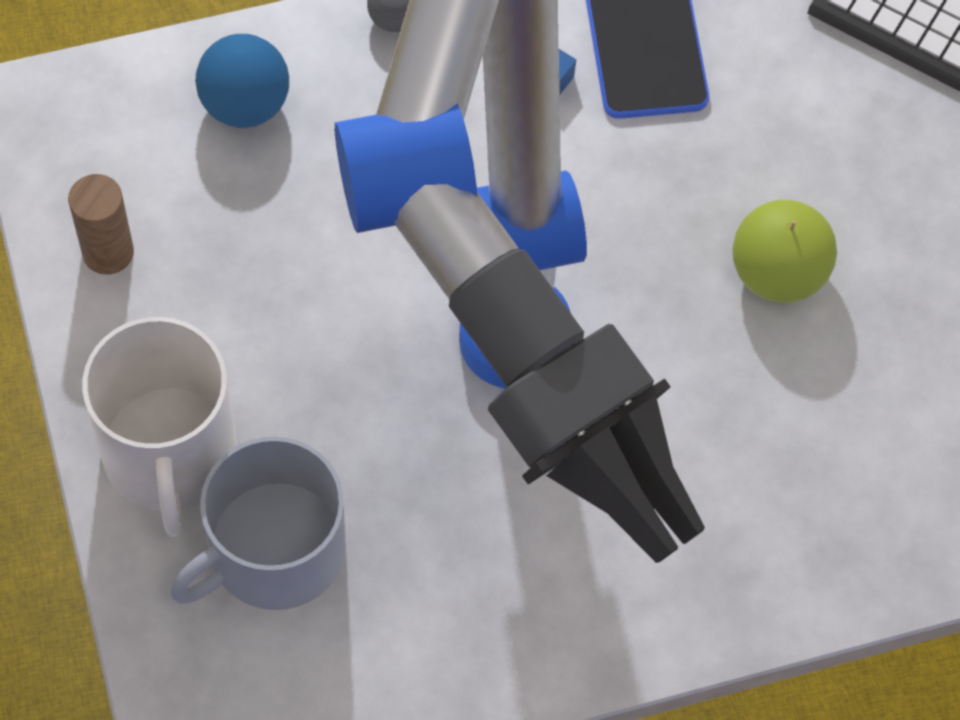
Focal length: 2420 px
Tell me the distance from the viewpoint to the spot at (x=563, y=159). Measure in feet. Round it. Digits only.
6
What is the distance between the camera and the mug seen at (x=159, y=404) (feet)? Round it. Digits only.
5
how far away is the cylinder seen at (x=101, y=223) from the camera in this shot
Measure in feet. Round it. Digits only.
5
